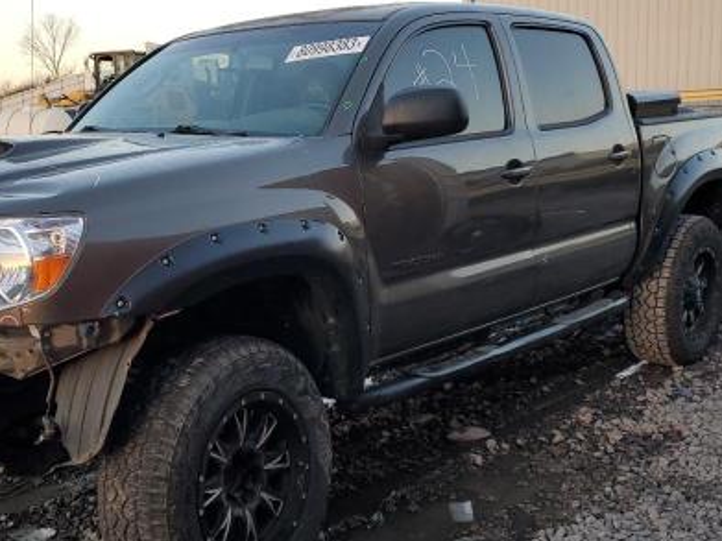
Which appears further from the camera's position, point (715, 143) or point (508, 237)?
point (715, 143)

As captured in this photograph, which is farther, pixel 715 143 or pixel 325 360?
pixel 715 143

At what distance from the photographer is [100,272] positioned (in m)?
2.58

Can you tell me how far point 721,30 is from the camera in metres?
28.1

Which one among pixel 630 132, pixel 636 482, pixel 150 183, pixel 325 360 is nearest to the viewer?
pixel 150 183

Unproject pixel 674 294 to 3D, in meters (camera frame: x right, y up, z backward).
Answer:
(1.75, -0.14, -5.44)

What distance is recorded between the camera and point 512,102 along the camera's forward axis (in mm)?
4288

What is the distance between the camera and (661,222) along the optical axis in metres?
5.39

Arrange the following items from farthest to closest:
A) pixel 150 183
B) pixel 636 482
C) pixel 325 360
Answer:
pixel 636 482
pixel 325 360
pixel 150 183

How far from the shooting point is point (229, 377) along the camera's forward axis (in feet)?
9.30

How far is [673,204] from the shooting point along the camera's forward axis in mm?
5413

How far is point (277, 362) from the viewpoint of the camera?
9.85ft

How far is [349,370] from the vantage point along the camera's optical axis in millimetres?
3409

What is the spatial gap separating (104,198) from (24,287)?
344 mm

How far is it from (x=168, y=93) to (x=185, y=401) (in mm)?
1810

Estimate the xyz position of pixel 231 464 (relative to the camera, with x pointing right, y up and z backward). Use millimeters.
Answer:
(-410, -615, -2952)

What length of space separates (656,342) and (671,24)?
25406 mm

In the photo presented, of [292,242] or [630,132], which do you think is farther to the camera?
[630,132]

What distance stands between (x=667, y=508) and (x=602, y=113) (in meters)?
2.11

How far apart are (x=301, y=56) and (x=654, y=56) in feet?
89.1

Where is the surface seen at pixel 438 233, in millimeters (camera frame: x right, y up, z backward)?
(301, 145, -3729)

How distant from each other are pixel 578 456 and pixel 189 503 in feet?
7.09

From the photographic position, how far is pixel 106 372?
2.65m
